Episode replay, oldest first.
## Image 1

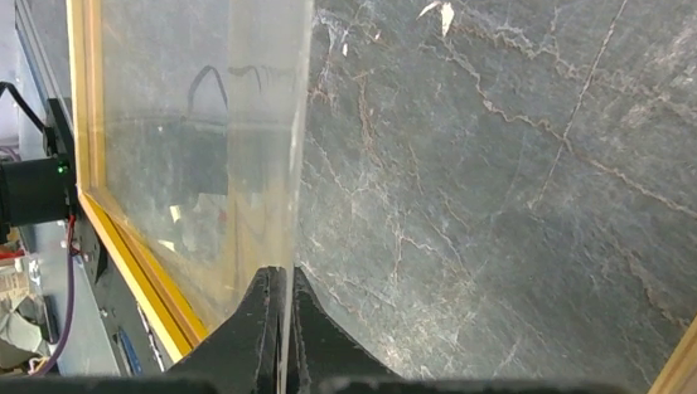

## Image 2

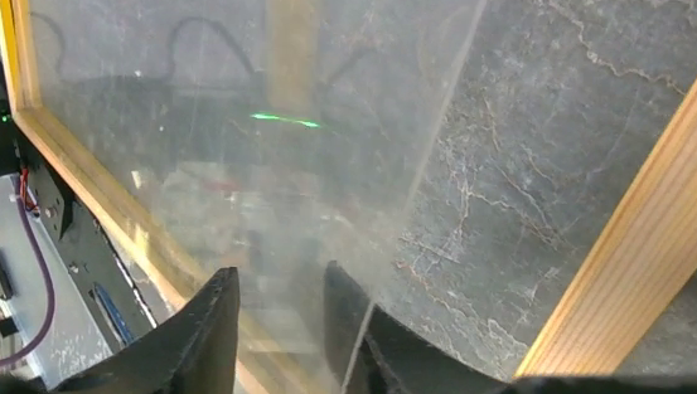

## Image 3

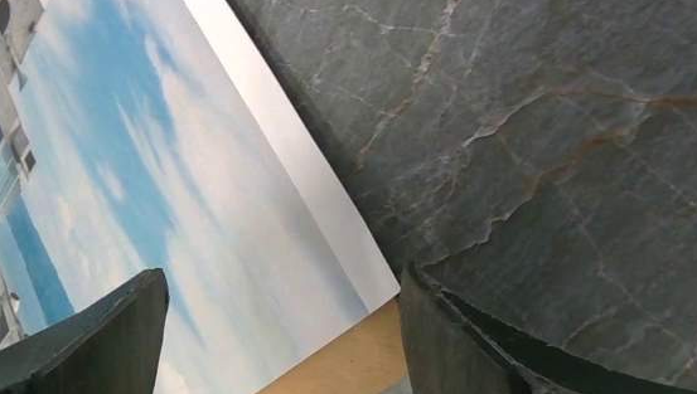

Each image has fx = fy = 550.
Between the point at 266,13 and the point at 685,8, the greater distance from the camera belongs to the point at 266,13.
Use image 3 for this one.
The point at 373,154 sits 16.4 cm from the camera.
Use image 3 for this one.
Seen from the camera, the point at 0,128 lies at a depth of 28.3 cm.
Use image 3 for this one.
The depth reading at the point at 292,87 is 17.9 cm.
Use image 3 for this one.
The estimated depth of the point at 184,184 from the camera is 20.4 cm.
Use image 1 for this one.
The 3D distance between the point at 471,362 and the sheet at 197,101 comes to 18.9 cm.
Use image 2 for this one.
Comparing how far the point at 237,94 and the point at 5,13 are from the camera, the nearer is the point at 237,94.
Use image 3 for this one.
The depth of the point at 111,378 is 9.5 cm.
